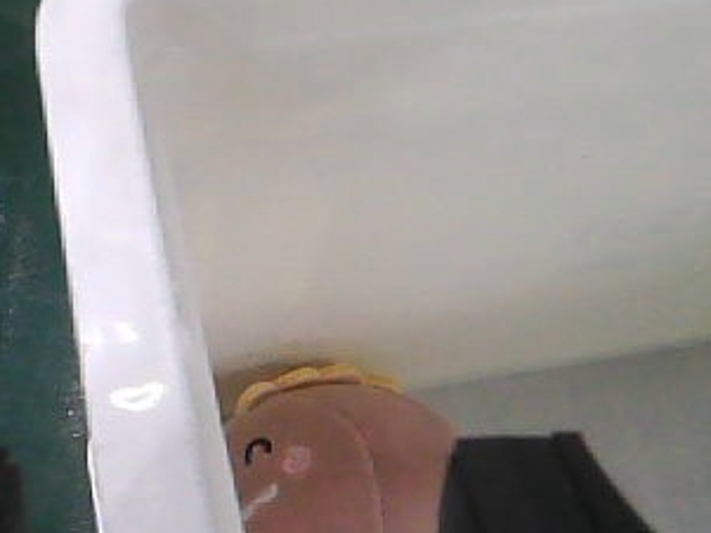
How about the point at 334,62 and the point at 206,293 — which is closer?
the point at 334,62

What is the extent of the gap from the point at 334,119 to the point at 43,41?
76mm

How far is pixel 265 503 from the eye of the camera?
307 millimetres

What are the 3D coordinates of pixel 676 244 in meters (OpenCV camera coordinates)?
(0.091, -0.007, 0.345)

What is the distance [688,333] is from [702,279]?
50 millimetres

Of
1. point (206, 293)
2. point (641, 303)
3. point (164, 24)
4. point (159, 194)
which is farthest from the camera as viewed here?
point (641, 303)

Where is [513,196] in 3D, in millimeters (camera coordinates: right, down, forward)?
(39, -17, 294)

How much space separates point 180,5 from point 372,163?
74 millimetres

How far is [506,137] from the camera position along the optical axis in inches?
10.54

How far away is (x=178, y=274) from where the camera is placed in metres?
0.175

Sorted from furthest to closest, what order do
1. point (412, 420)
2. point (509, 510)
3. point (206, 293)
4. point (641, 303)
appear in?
1. point (641, 303)
2. point (412, 420)
3. point (206, 293)
4. point (509, 510)

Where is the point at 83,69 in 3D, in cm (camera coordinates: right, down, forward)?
(-4.3, -3.2, 18.2)

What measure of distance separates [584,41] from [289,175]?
6.8 cm

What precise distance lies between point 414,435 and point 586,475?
22.5cm

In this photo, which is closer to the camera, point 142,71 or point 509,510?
point 509,510

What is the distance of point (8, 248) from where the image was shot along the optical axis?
410mm

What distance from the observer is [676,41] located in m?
0.250

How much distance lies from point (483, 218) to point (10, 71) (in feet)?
0.754

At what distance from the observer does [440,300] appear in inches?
13.52

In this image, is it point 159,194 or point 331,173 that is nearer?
point 159,194

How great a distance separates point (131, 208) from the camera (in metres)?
0.172

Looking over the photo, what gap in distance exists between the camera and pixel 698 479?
409 mm

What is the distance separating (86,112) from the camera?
0.178 m
